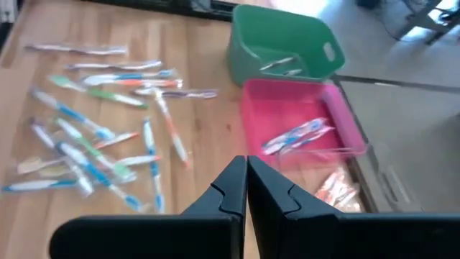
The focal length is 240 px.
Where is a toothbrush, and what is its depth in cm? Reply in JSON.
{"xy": [103, 132], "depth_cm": 41.9}
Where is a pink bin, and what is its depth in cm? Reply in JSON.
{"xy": [282, 103], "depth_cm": 59.2}
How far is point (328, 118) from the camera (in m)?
0.60
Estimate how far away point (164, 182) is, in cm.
41.6
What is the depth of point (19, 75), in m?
0.44
